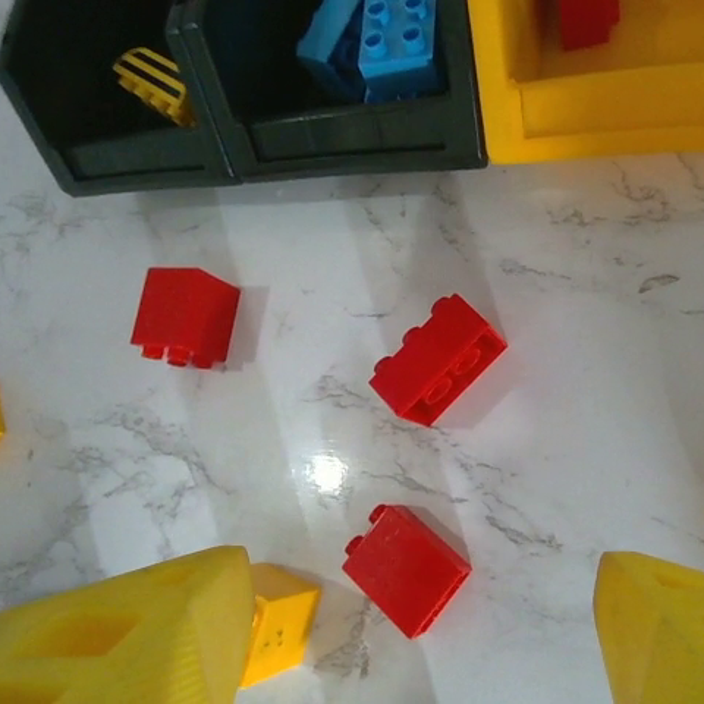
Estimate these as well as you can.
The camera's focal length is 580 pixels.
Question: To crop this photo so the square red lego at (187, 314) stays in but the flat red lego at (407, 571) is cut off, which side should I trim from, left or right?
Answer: right

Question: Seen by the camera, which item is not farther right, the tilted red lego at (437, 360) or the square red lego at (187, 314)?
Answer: the square red lego

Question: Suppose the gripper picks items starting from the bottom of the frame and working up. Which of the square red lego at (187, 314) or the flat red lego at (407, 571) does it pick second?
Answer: the square red lego

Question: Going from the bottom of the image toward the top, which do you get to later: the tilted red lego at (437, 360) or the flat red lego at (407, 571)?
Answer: the tilted red lego

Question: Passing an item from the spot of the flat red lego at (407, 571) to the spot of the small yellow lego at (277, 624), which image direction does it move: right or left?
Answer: left

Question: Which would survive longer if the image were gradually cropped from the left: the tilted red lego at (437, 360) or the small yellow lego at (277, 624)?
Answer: the tilted red lego

